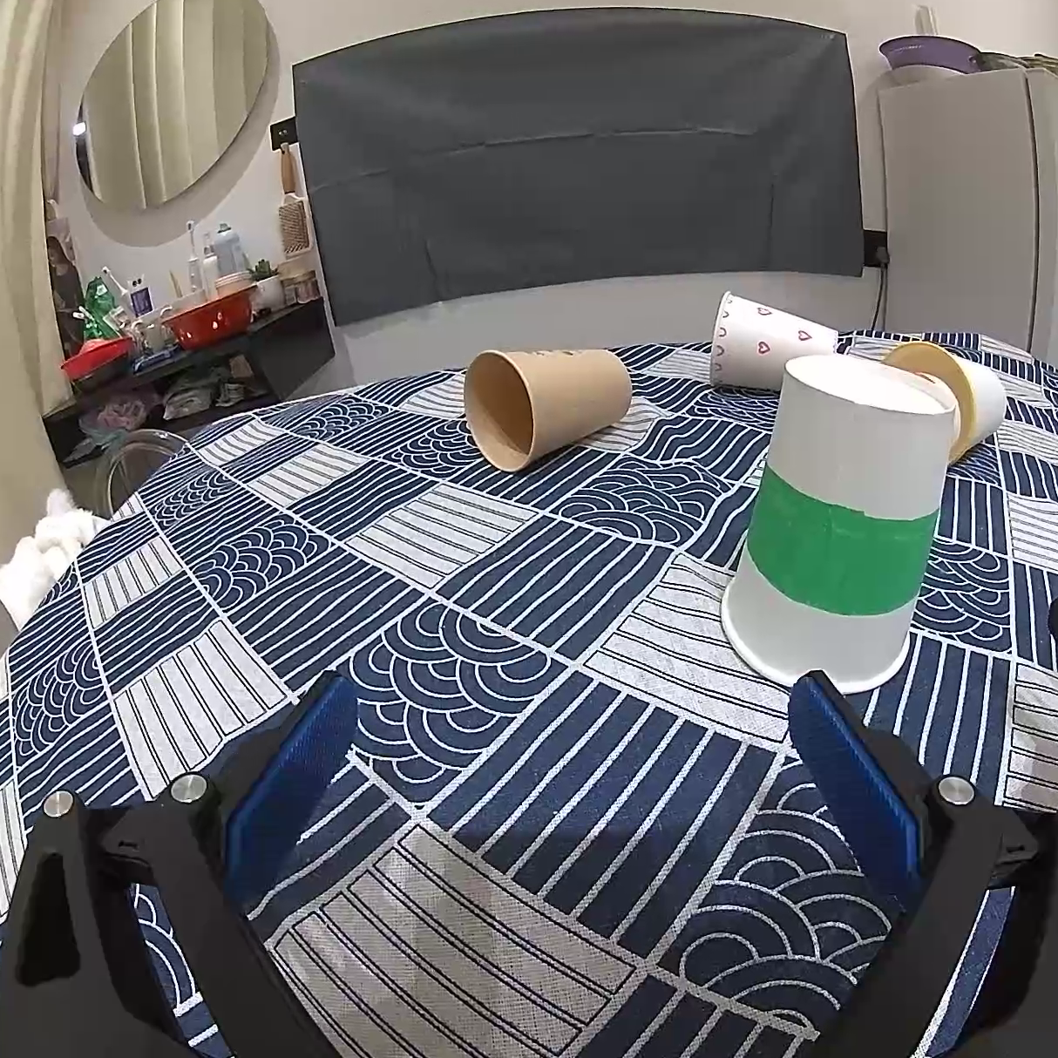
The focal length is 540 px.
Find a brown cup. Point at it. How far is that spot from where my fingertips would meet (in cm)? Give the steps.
Where the fingertips would meet: pixel (569, 665), depth ≈ 13.1 cm
Brown cup: pixel (559, 408), depth ≈ 28.6 cm
Ahead = object depth − fingertip depth = 28.6 − 13.1 = 15.5 cm
Right of the fingertips ≈ -0.5 cm
Down from the fingertips ≈ -9.8 cm
Total distance = √(ahead² + right² + down²) = √(15.5² + (-0.5)² + (-9.8)²) = 18.3 cm
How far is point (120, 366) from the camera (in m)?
0.756
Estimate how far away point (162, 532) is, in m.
0.295
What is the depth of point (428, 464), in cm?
32.8
